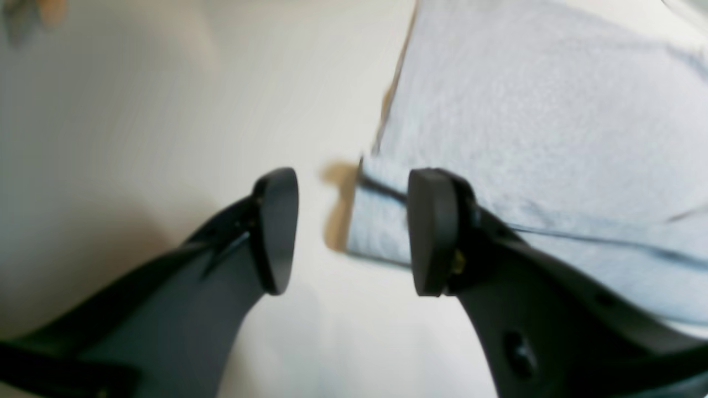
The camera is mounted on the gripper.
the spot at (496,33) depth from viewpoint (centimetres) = 35
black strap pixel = not in this picture
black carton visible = no
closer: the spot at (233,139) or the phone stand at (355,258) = not found
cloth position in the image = (381,221)
